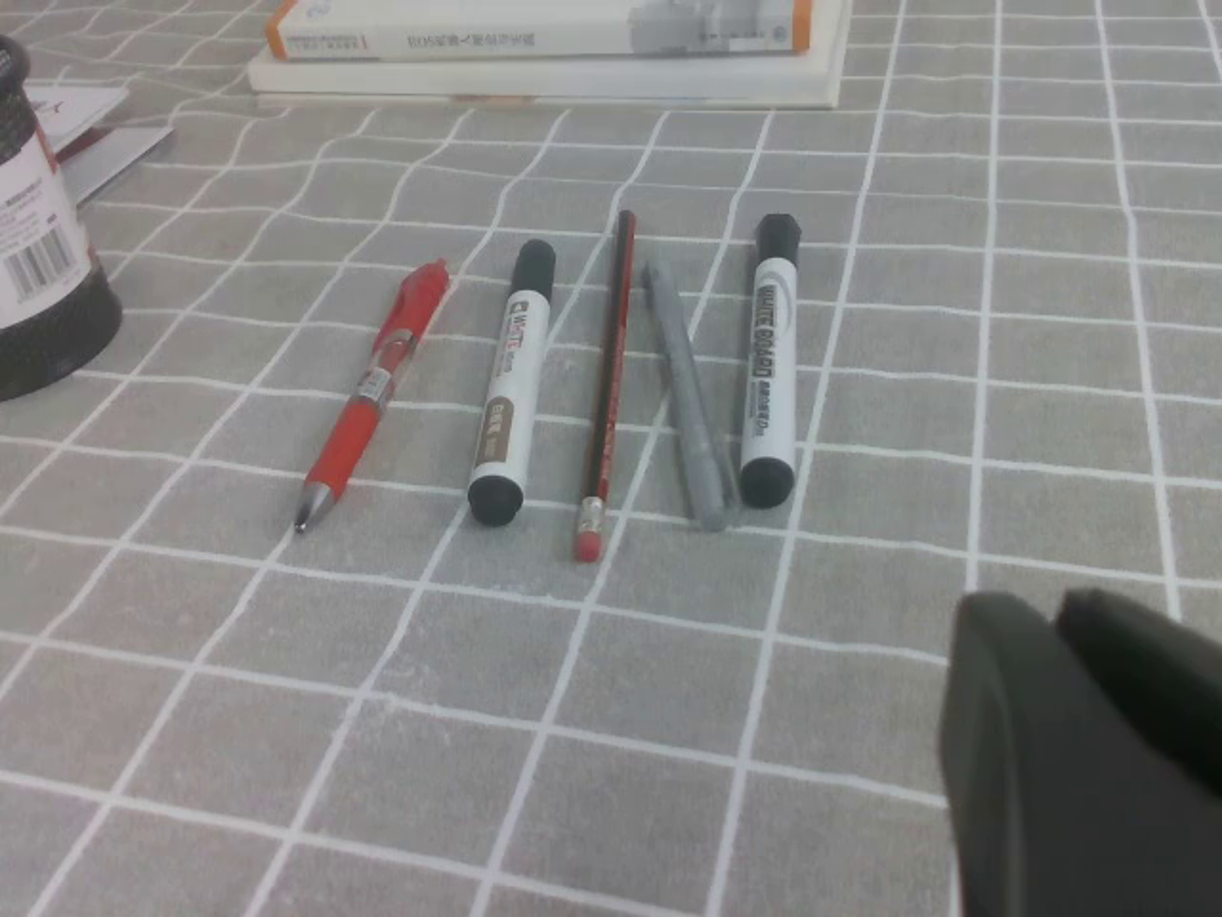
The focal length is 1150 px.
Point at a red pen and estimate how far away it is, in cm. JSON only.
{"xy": [422, 291], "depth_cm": 42.2}
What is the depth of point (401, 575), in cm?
32.0
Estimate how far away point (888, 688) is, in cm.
27.7
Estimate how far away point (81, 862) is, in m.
0.26
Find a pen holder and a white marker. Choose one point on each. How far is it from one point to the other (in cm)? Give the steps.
Pen holder: at (62, 314), depth ≈ 40.9 cm
White marker: at (506, 430), depth ≈ 34.3 cm
Gap across the image ≈ 16.7 cm
Depth gap = 40.9 − 34.3 = 6.6 cm
Straight-line distance = √(gap across the image² + depth gap²) = √(16.7² + 6.6²) = 18.0 cm
